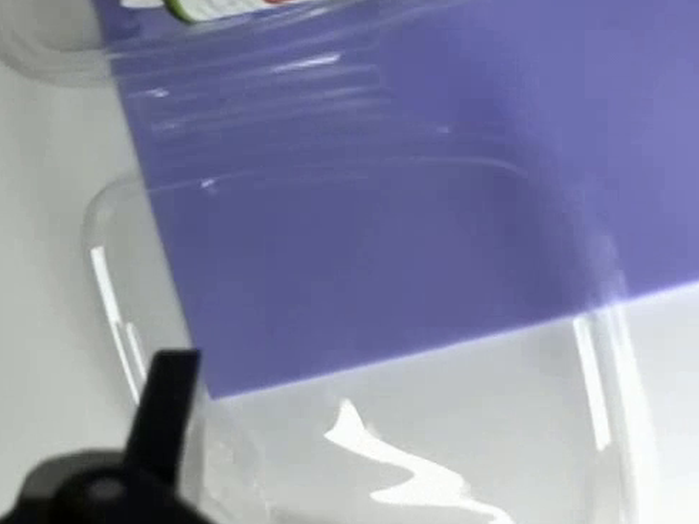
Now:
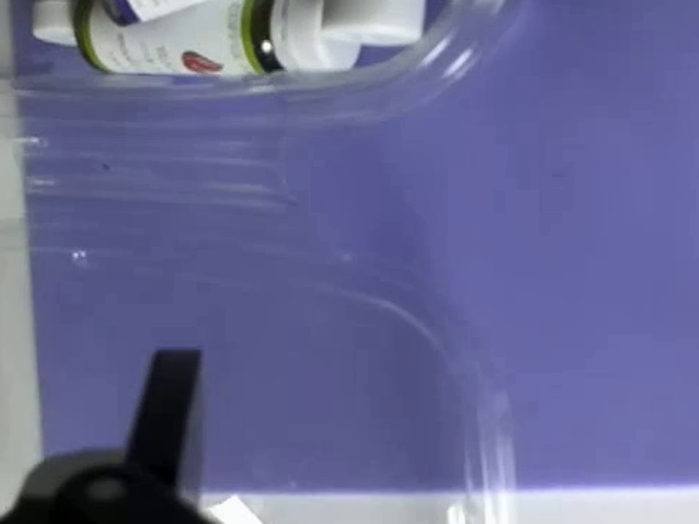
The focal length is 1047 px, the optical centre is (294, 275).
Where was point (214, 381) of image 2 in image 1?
[346, 268]
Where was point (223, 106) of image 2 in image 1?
[306, 27]
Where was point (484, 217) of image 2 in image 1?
[557, 71]
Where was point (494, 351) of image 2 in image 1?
[588, 184]
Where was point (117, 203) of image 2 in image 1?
[226, 135]
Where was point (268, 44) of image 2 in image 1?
out of view
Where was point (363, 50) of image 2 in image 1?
out of view
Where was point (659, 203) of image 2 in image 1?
out of view
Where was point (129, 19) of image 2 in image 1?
out of view
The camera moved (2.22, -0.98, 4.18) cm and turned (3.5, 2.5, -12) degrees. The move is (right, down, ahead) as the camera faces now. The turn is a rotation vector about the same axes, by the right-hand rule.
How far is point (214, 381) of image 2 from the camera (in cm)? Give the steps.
Match in image 1: (346, 268)
Lens distortion: small
With the camera's turn undone = (346, 268) rotated by (-3.5, -2.5, 12) degrees = (294, 338)
Disparity in x = 294 - 214 = 80 px
Pixels from centre = 294 - 294 = 0 px
Depth = (focal length × move right - pixels from centre × move ahead) / disparity = (1047 × 2.22 - 0 × 4.18) / 80 = (2324.34 - 0) / 80 = 2324.34 / 80 = 29.1 cm
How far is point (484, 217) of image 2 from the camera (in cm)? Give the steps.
Match in image 1: (557, 71)
Lens distortion: small
With the camera's turn undone = (557, 71) rotated by (-3.5, -2.5, 12) degrees = (536, 191)
Disparity in x = 536 - 484 = 52 px
Pixels from centre = 536 - 294 = 242 px
Depth = (focal length × move right - pixels from centre × move ahead) / disparity = (1047 × 2.22 - 242 × 4.18) / 52 = (2324.34 - 1011.56) / 52 = 1312.78 / 52 = 25.2 cm
